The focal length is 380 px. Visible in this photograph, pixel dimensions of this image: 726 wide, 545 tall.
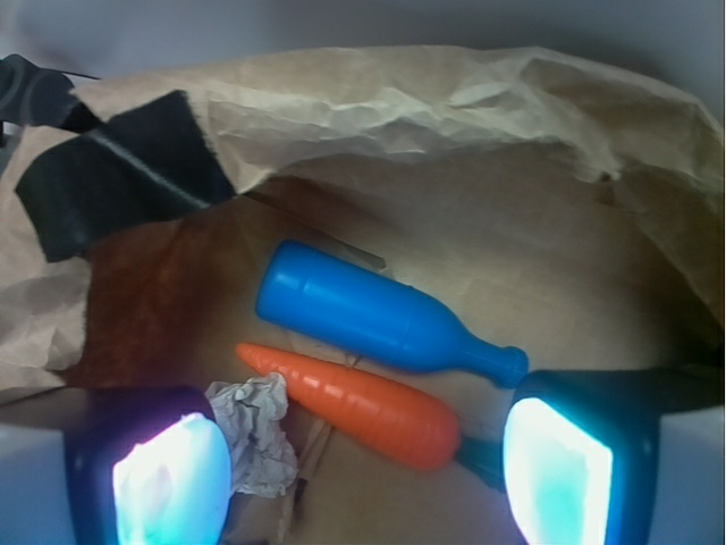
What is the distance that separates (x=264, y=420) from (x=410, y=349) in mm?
59

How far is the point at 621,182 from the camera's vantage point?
0.109m

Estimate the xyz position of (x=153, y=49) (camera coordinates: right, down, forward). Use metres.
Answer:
(-0.108, -0.129, 0.200)

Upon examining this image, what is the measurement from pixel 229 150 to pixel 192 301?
123 millimetres

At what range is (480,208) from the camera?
0.499ft

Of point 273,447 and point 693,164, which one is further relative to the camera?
point 273,447

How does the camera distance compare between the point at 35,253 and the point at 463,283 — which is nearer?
the point at 35,253

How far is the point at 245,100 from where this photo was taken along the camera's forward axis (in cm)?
6.6

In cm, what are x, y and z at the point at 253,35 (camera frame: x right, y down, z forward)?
(-4.9, -12.9, 19.3)

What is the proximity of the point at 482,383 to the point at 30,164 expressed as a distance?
0.169m

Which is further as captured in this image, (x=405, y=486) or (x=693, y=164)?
(x=405, y=486)

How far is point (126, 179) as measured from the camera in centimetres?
6.9

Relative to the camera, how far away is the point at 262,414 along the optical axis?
0.133 m

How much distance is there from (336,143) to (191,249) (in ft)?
0.425

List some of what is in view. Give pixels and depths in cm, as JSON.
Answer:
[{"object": "bottle", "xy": [373, 313], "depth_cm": 14.0}, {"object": "crumpled paper", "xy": [260, 429], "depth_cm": 13.2}, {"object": "carrot", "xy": [363, 407], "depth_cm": 14.6}]

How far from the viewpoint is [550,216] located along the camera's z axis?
5.65 inches

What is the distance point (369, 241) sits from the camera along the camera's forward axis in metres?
0.172

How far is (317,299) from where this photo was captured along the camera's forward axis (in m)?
0.138
